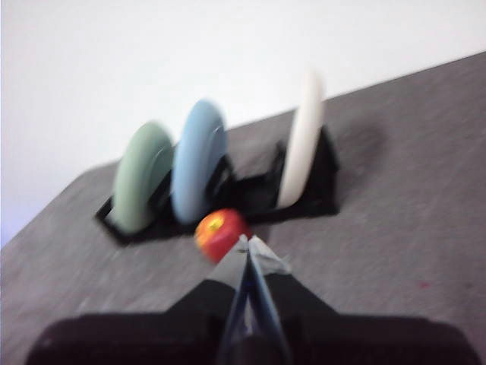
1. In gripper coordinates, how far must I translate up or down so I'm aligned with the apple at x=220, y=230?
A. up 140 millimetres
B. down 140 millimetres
B.
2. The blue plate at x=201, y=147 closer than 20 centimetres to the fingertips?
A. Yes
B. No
B.
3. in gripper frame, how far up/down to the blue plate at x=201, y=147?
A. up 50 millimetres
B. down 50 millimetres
B.
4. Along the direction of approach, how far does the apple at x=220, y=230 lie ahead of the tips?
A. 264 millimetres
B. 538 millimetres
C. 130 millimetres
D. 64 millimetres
A.
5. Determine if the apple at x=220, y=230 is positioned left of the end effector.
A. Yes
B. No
A.
